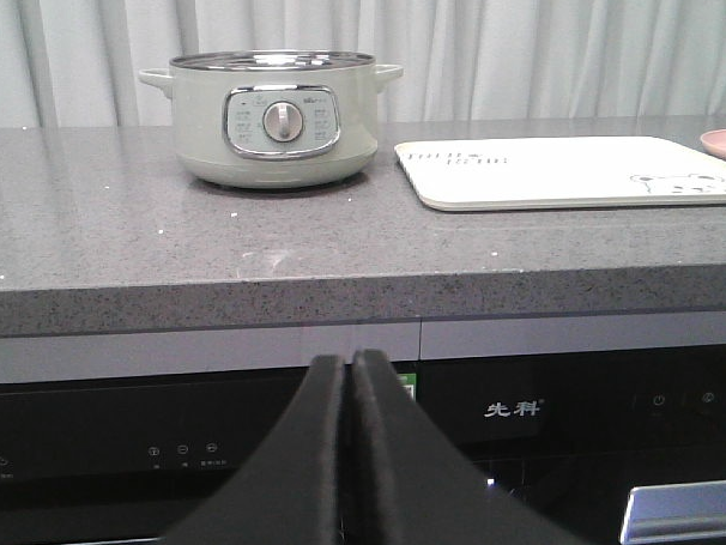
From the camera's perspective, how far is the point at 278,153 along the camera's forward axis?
0.568 meters

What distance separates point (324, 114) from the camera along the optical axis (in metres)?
0.569

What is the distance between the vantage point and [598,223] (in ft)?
1.793

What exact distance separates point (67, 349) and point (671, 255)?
477 millimetres

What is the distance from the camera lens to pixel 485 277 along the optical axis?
0.455 metres

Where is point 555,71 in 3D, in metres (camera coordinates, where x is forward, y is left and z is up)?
(1.071, -0.347, 0.364)

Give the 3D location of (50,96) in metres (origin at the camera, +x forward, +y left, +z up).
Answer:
(0.975, 0.524, 0.296)

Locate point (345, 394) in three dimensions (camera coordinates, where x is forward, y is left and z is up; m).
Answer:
(0.103, 0.003, -0.021)

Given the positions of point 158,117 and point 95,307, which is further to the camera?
point 158,117

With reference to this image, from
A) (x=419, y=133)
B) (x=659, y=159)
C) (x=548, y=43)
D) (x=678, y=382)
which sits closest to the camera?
(x=678, y=382)

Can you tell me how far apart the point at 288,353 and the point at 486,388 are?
0.571 feet

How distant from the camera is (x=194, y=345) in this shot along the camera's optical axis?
46.4cm

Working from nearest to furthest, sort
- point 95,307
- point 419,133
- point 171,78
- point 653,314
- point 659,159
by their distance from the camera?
1. point 95,307
2. point 653,314
3. point 171,78
4. point 659,159
5. point 419,133

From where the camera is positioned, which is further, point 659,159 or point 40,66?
point 40,66

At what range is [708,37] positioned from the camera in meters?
1.077

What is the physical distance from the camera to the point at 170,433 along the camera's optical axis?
0.499m

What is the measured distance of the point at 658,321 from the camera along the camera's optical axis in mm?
497

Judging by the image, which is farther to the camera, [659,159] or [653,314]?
[659,159]

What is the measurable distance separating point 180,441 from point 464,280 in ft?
0.887

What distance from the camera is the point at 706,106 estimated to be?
3.680ft

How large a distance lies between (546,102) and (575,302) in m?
0.725

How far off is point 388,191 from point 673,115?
2.493 feet

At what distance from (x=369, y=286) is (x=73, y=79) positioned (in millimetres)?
781
